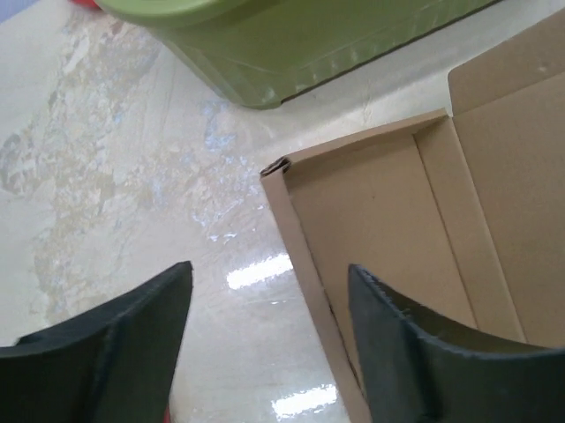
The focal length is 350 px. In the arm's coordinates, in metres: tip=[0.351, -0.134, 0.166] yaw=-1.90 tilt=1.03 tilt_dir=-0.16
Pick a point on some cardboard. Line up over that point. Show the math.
Cardboard: at (444, 203)
Where the gripper would land: (324, 272)
Offset right in the picture ≈ 0.093 m
Offset up in the picture ≈ 0.047 m
Picture right, in the arm's axes = (cos(yaw), sin(yaw)) = (cos(-1.90), sin(-1.90)) = (-0.323, -0.946)
Picture up, in the arm's axes = (-sin(yaw), cos(yaw)) = (0.946, -0.323)
Move = offset right × picture right + offset up × picture up = 0.093 × (-0.323, -0.946) + 0.047 × (0.946, -0.323) = (0.014, -0.103) m
Goal = tip + move = (0.351, -0.134) + (0.014, -0.103) = (0.365, -0.237) m
Length of the move = √(0.014² + (-0.103)²) = 0.104 m
Already lined up (within 0.02 m)? 0.104 ≥ 0.02, so no
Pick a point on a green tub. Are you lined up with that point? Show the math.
Green tub: at (259, 52)
Where the gripper would land: (324, 272)
Offset right in the picture ≈ -0.024 m
Offset up in the picture ≈ 0.144 m
Picture right, in the arm's axes = (cos(yaw), sin(yaw)) = (cos(-1.90), sin(-1.90)) = (-0.323, -0.946)
Picture up, in the arm's axes = (-sin(yaw), cos(yaw)) = (0.946, -0.323)
Move = offset right × picture right + offset up × picture up = -0.024 × (-0.323, -0.946) + 0.144 × (0.946, -0.323) = (0.144, -0.024) m
Goal = tip + move = (0.351, -0.134) + (0.144, -0.024) = (0.495, -0.158) m
Length of the move = √(0.144² + (-0.024)²) = 0.146 m
Lined up (within 0.02 m)? 0.146 ≥ 0.02, so no
